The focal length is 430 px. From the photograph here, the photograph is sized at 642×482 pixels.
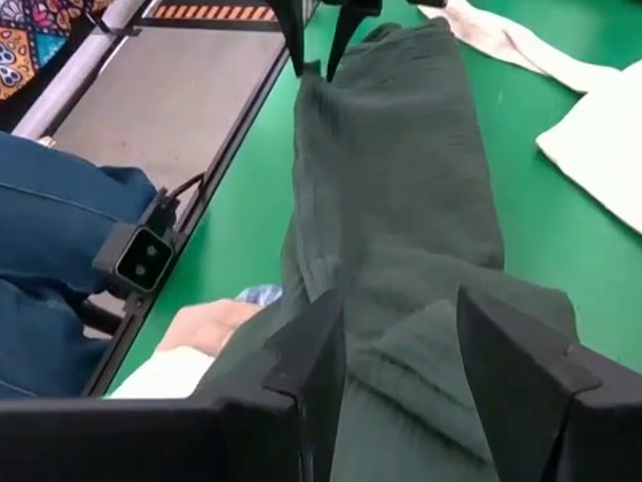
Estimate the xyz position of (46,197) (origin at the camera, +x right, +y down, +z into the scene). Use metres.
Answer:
(-0.382, -0.061, 0.634)

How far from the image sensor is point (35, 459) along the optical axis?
0.038 m

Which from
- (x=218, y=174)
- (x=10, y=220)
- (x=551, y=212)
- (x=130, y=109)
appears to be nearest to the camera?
(x=551, y=212)

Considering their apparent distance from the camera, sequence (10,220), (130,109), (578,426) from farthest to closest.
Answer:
(130,109)
(10,220)
(578,426)

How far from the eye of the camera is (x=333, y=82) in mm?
400

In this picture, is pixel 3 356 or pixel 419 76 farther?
pixel 3 356

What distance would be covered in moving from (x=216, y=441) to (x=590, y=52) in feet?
1.491

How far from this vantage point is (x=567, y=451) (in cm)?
5.8

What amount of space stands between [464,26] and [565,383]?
44.1cm

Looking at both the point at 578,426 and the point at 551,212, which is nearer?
the point at 578,426

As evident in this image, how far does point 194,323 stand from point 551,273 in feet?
0.825

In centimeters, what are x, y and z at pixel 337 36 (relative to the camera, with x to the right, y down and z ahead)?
(1.4, -15.5, 32.9)

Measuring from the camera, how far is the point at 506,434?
76 millimetres

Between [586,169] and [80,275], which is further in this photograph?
[80,275]

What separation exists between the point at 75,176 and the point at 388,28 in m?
0.512

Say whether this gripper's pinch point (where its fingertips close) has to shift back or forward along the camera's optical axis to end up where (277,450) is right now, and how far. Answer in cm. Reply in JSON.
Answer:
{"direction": "back", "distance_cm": 5.0}

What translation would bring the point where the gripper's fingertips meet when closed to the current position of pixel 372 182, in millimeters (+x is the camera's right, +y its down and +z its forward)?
(22, -64, 233)

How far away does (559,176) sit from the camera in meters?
0.323

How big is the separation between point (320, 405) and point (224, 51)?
1.902 m

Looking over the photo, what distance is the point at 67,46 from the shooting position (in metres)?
1.983

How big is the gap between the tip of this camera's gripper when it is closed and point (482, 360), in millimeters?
27

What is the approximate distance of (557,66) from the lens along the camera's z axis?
0.366 metres

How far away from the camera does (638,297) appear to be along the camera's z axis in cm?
26.7

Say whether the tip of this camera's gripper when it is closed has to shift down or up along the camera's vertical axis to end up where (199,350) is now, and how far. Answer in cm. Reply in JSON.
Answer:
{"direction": "down", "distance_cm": 4.5}

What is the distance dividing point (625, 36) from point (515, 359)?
43.1cm

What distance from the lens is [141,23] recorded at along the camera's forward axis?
207.4 centimetres

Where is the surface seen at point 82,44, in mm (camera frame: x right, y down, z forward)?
(-1068, -882, 2027)
